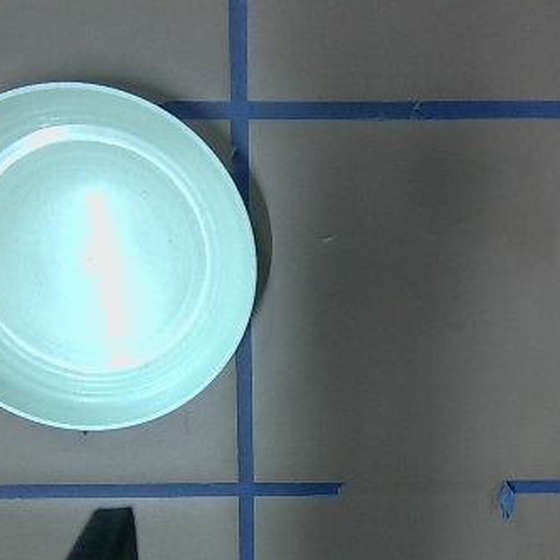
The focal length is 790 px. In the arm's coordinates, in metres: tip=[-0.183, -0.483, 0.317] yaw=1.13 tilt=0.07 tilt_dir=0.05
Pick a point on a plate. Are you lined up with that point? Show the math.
Plate: at (78, 253)
Where the gripper would land: (326, 254)
Error right in the image ≈ -0.145 m
Error up in the image ≈ 0.006 m
Image right, in the arm's axes = (cos(yaw), sin(yaw)) = (cos(1.13), sin(1.13)) = (0.427, 0.904)
Image up, in the arm's axes = (-sin(yaw), cos(yaw)) = (-0.904, 0.427)
Move = error right × image right + error up × image up = -0.145 × (0.427, 0.904) + 0.006 × (-0.904, 0.427) = (-0.067, -0.129) m
New position = tip + move = (-0.183, -0.483) + (-0.067, -0.129) = (-0.250, -0.612) m
Length of the move = √((-0.067)² + (-0.129)²) = 0.145 m
Lined up (within 0.02 m)? 0.145 ≥ 0.02, so no
